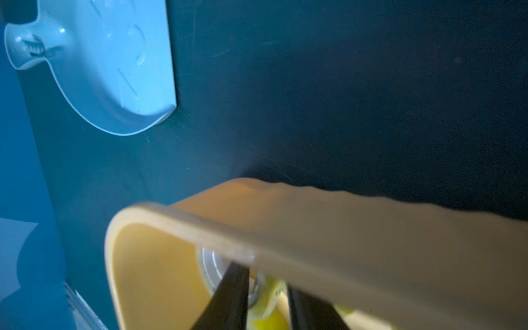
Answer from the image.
the yellow-green tape roll at (x=266, y=305) in-plane fingertip correction: right: 1 millimetre and down: 22 millimetres
